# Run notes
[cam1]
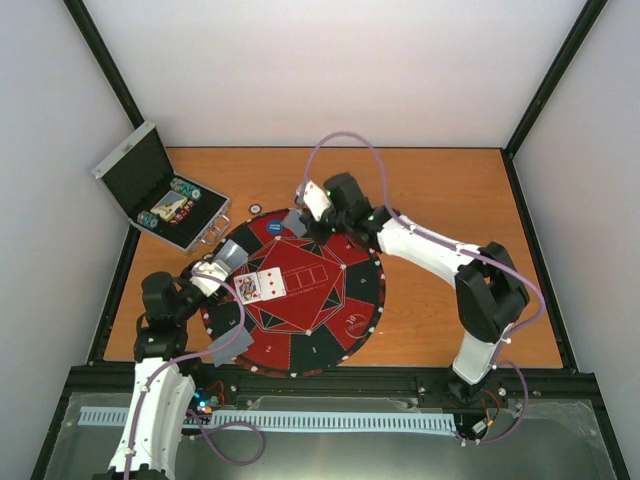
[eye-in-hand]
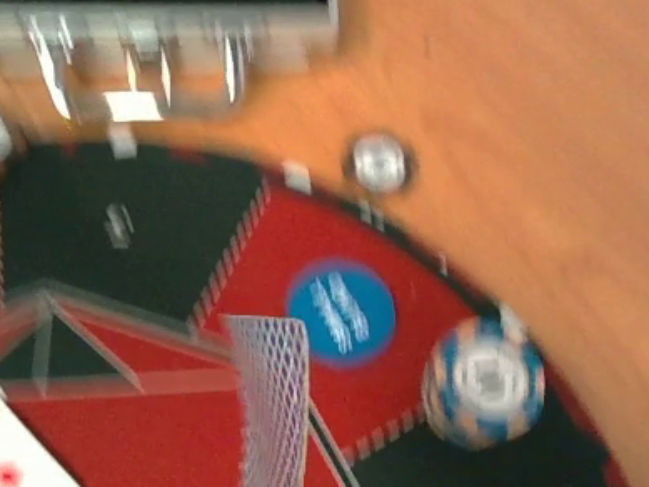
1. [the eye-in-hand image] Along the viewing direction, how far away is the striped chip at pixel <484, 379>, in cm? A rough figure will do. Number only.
24
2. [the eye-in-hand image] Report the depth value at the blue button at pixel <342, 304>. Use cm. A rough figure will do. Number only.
30
